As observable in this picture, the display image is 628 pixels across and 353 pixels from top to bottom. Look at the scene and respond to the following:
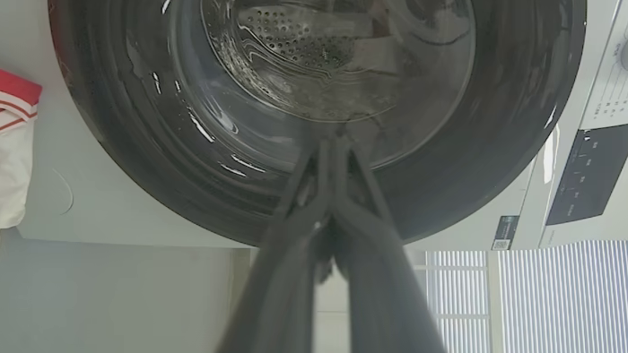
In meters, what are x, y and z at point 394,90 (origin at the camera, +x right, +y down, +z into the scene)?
(0.089, -0.096, 0.480)

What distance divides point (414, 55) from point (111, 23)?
0.978 feet

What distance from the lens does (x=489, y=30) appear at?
385mm

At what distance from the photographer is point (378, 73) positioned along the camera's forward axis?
48.0 centimetres

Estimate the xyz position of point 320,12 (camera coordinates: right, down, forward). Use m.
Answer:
(0.006, -0.176, 0.456)

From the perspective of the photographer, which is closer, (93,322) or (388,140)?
(388,140)

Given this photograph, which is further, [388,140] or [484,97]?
[388,140]

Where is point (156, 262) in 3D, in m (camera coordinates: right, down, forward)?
(-0.390, 0.211, 1.161)

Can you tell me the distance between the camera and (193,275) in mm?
1390

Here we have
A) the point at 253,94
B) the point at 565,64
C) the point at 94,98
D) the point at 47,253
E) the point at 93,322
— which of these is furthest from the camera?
the point at 93,322

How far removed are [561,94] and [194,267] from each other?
1.209 metres

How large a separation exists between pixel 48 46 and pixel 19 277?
42.2cm

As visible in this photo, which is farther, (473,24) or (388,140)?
(388,140)

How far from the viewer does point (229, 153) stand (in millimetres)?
511

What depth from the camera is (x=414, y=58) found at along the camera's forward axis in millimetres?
452

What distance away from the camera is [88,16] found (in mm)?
400

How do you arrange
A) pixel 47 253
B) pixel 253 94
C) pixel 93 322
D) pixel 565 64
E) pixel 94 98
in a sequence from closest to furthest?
pixel 565 64 < pixel 94 98 < pixel 253 94 < pixel 47 253 < pixel 93 322

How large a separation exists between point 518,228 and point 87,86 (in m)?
0.537

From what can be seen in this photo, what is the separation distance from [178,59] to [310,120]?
0.168 meters

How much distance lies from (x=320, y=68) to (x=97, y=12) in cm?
22.9

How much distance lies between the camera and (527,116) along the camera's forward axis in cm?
41.2

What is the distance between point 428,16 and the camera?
0.421 meters

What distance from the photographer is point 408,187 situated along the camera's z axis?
502 mm
